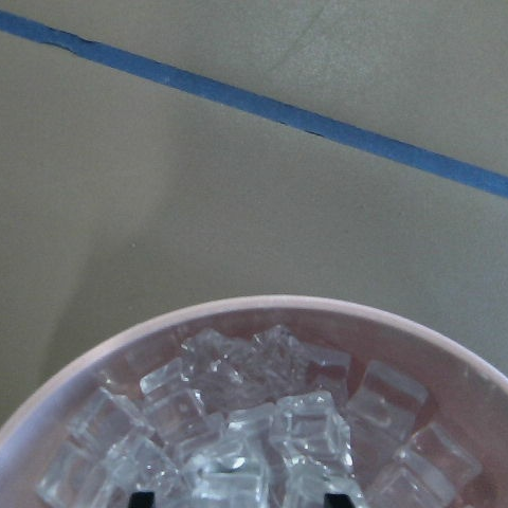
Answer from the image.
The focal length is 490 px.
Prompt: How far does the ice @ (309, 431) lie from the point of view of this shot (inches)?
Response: 7.1

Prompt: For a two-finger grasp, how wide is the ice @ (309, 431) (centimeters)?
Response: 2.9

